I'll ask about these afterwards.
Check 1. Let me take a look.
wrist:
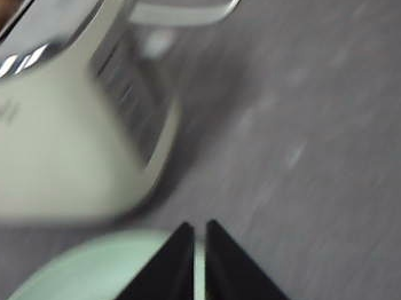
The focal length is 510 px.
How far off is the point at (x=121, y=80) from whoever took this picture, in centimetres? 37.1 cm
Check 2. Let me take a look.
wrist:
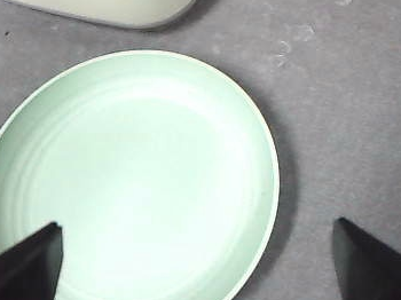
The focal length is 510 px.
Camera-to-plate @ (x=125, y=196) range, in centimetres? 35.2 cm
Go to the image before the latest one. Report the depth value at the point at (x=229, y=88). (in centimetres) 51.8 cm
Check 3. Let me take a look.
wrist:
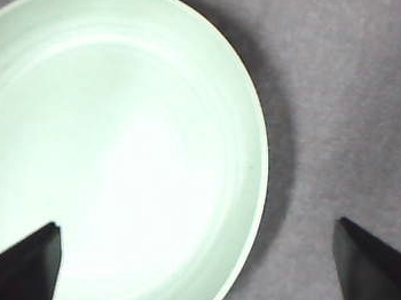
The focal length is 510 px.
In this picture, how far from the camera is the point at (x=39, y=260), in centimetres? 10.9 cm
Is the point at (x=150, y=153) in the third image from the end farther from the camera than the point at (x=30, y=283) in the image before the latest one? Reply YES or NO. YES
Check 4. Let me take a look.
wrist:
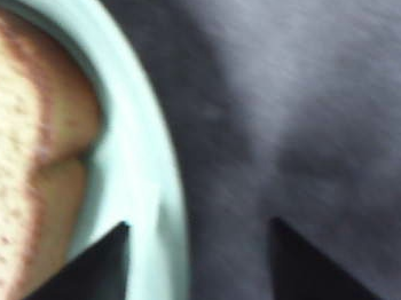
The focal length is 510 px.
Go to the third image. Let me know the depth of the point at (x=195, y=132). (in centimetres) 27.4 cm
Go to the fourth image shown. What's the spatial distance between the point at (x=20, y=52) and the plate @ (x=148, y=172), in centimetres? 4.6 cm
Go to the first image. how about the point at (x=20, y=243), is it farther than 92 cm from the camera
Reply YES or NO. NO
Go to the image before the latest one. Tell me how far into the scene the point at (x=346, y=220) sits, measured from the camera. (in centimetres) 12.2 cm
